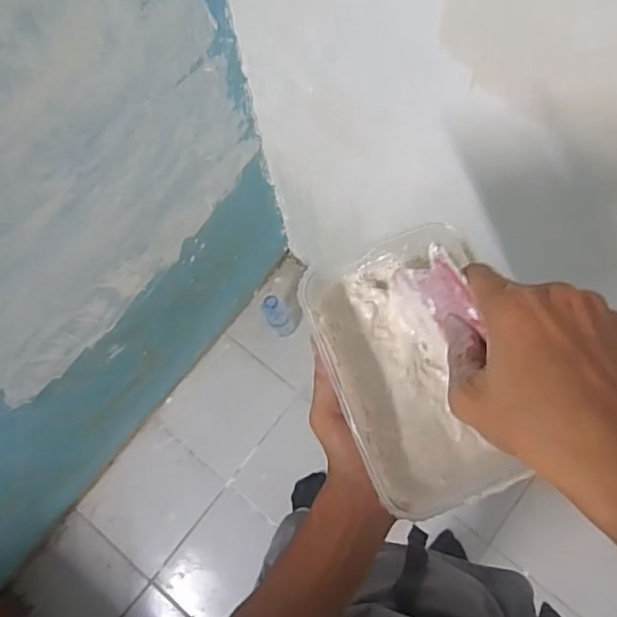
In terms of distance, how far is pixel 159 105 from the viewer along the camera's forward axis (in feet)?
2.45

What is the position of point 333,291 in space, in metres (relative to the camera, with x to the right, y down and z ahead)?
(0.018, -0.012, 0.405)

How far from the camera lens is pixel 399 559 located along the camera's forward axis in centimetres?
59.9

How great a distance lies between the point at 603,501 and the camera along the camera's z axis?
235 millimetres

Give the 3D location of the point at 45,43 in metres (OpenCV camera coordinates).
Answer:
(-0.258, -0.260, 0.549)

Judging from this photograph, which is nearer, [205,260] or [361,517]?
[361,517]

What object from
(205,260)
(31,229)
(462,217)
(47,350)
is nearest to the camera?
(31,229)

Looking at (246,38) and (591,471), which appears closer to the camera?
(591,471)

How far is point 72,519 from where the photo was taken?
1463mm

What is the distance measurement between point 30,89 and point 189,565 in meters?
1.30

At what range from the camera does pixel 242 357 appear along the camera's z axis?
159.6 cm

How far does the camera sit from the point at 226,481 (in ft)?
5.02

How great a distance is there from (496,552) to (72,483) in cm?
108.3

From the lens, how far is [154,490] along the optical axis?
1523mm

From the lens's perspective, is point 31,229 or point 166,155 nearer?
point 31,229

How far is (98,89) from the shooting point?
641 millimetres

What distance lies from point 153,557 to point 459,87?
1.40m

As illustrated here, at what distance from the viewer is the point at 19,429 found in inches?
39.05

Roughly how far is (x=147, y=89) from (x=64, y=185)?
0.525ft

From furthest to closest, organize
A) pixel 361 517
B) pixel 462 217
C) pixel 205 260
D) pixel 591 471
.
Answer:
1. pixel 205 260
2. pixel 462 217
3. pixel 361 517
4. pixel 591 471

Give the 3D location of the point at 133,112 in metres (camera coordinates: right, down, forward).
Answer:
(-0.223, -0.249, 0.713)

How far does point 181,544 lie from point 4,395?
2.605ft

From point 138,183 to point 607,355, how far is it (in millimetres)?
718
